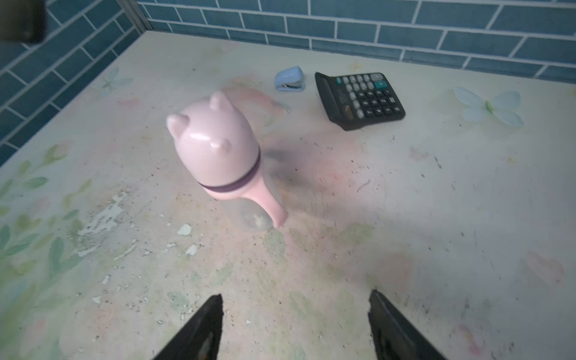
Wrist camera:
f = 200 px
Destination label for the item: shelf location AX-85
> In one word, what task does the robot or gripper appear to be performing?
Reaching
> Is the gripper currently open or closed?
The gripper is open.
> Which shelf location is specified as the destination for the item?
Shelf location AX-85
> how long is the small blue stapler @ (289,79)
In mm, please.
Estimated 63 millimetres.
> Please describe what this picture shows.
A pink item with small rounded ears, a black calculator and a small blue object rest on a pale floral surface beside a blue tiled wall, with dark gripper fingers at the lower edge.
